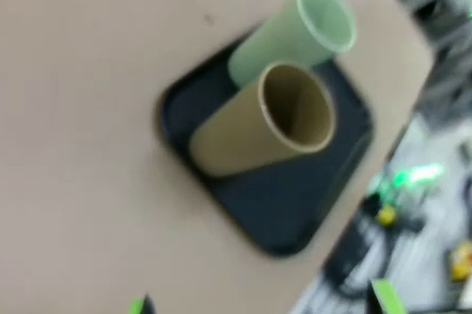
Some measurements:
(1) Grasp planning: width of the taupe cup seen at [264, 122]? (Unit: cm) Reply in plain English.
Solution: The taupe cup seen at [264, 122] measures 7.5 cm across.
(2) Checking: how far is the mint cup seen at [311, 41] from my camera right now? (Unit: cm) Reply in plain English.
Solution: Seen from the camera, the mint cup seen at [311, 41] lies at a depth of 39.0 cm.
